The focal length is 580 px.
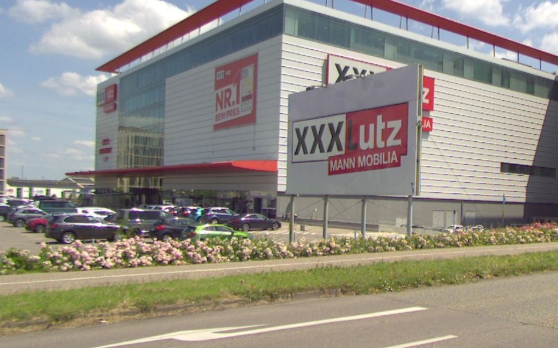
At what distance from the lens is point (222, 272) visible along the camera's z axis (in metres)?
11.3

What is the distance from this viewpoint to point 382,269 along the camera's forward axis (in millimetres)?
11392

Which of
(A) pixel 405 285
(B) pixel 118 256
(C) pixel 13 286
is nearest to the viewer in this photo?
(C) pixel 13 286

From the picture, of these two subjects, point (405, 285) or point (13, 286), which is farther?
point (405, 285)

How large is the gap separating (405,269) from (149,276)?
491 cm

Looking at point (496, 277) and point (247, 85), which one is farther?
point (247, 85)

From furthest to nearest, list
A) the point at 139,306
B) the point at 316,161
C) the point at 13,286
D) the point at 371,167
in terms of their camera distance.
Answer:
the point at 316,161 > the point at 371,167 > the point at 13,286 > the point at 139,306

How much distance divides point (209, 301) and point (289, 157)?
1679 cm

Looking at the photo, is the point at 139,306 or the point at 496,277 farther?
the point at 496,277

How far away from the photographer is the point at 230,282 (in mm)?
9725

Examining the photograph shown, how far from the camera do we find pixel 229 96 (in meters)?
76.7

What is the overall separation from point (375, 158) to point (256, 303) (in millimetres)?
12207

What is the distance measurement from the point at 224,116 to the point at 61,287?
6884cm

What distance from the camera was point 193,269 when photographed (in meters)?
12.4

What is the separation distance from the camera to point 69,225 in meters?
36.7

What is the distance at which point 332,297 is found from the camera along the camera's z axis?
9.56m

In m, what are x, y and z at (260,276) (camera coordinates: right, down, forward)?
(-0.31, 1.73, 10.22)

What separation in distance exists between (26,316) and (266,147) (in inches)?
2398

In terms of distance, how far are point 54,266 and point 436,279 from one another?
7855 mm

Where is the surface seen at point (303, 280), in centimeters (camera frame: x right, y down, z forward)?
(43, 177, 996)

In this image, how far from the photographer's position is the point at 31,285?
32.9 feet

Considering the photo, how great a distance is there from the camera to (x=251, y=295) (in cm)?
919

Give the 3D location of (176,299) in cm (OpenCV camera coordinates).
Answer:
(-145, 175, 866)
